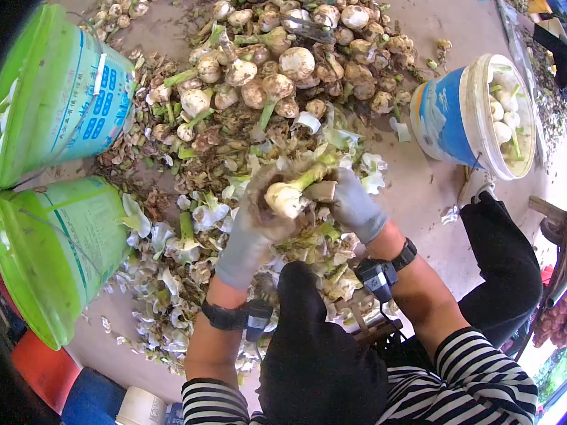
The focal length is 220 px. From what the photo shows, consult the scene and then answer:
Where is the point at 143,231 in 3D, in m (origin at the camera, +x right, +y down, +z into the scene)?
(-0.342, 0.048, 0.449)

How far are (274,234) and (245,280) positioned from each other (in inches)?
3.37

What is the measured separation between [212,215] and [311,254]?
0.215 meters

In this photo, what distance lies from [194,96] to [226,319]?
37.4 cm

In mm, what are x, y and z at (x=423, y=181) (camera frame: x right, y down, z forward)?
(368, -81, 486)

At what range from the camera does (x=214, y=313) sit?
0.268 metres

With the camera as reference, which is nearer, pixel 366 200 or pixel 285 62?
pixel 366 200

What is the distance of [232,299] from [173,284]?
26.7cm

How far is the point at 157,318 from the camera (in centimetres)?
47.5

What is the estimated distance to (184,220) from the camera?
45.6 cm

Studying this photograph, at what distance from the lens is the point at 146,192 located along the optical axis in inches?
17.66

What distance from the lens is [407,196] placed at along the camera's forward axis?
49.4 cm

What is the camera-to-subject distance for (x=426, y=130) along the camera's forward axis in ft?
1.291

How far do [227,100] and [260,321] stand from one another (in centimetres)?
38.5

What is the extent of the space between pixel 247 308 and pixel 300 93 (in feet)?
1.342

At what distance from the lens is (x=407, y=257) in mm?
262

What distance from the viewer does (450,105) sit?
11.25 inches

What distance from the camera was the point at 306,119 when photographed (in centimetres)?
37.9

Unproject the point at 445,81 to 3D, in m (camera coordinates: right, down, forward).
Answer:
(0.326, -0.270, 0.292)

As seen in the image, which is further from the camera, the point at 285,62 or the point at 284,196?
the point at 285,62
